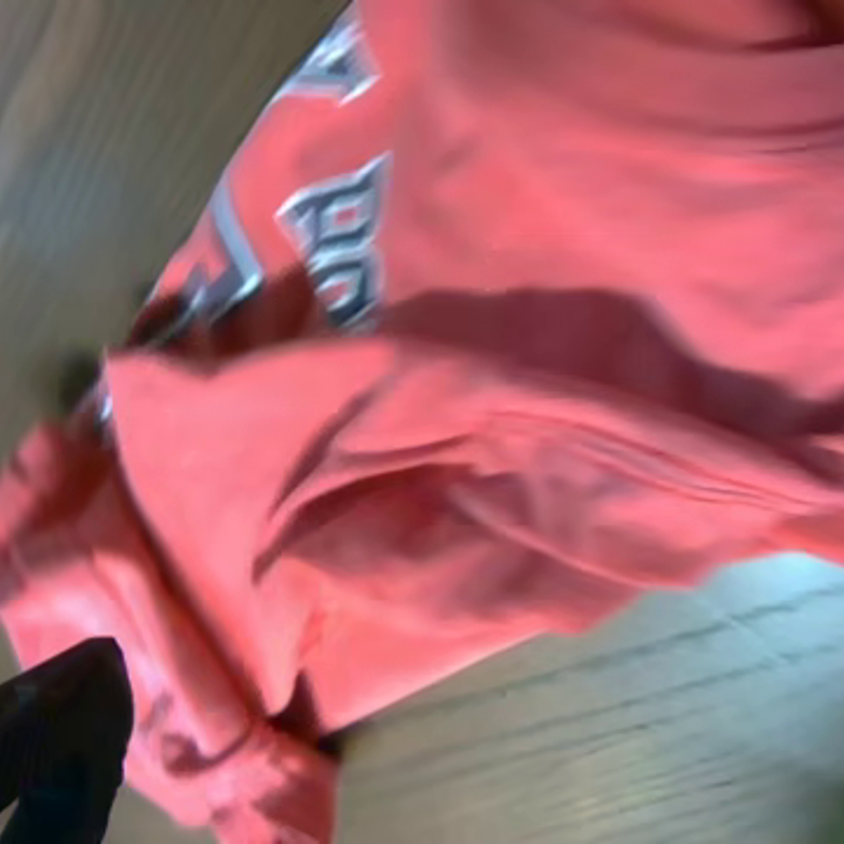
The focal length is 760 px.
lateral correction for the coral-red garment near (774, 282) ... right
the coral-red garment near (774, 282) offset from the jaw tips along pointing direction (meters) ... 0.071
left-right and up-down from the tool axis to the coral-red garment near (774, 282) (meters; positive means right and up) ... 0.052, 0.035
